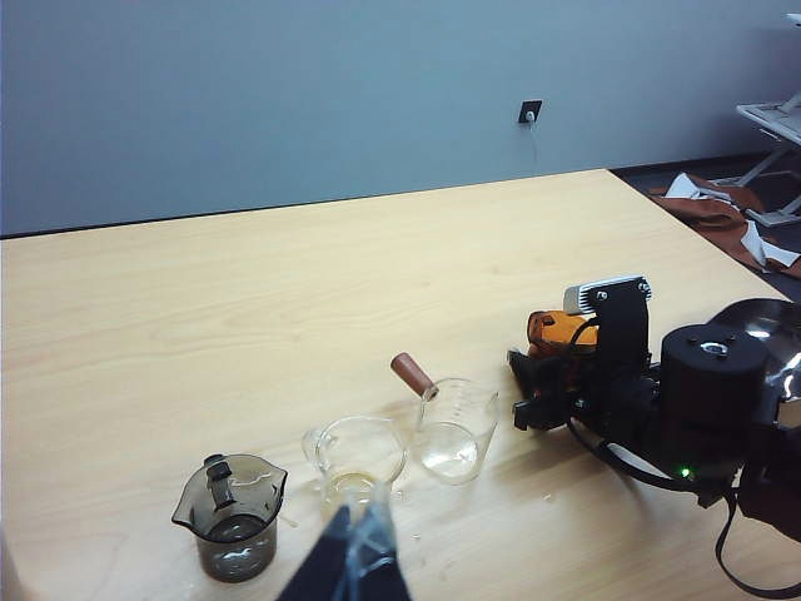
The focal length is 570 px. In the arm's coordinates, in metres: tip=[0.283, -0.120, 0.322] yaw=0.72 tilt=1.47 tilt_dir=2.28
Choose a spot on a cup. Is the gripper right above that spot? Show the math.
Cup: pixel (357, 453)
Going straight down, the gripper lands: below the picture
Error right in the picture ~ -0.014 m
Error up in the picture ~ 0.245 m
Picture right, in the arm's axes = (cos(yaw), sin(yaw)) = (cos(0.72), sin(0.72)) = (0.752, 0.659)
Picture up, in the arm's axes = (-sin(yaw), cos(yaw)) = (-0.659, 0.752)
Move = error right * picture right + error up * picture up = -0.014 * (0.752, 0.659) + 0.245 * (-0.659, 0.752) = (-0.172, 0.175) m
Target = tip + move = (0.283, -0.120) + (-0.172, 0.175) = (0.111, 0.055) m
Length of the move = sqrt((-0.172)**2 + 0.175**2) = 0.245 m
Lined up (within 0.02 m)? 0.245 >= 0.02, so no
